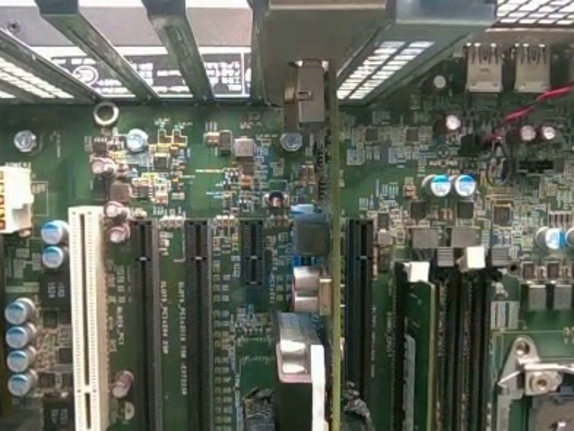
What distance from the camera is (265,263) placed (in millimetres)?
221

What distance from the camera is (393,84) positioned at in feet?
0.600

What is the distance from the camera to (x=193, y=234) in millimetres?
217

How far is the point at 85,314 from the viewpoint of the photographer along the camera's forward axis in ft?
0.680

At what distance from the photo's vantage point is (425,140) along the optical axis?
0.224 m

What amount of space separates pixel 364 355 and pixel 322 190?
0.066 metres

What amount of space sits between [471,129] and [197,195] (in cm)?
10.8

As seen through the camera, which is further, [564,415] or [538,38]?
[564,415]

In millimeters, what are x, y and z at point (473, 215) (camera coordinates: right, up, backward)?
(73, 0, -226)

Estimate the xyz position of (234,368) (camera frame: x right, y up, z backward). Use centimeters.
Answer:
(-2.1, -6.0, -22.3)

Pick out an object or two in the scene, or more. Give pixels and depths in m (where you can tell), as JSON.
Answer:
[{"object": "gpu", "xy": [301, 386]}, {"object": "green motherboard", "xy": [234, 174], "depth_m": 0.220}]

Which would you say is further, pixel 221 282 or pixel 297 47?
pixel 221 282

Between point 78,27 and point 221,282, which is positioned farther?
point 221,282

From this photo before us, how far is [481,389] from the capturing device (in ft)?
0.742

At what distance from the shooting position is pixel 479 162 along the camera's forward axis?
22.5 cm

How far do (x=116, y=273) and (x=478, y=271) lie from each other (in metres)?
0.136

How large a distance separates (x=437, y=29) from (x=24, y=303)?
6.85 inches

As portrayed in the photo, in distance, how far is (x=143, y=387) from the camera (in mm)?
218
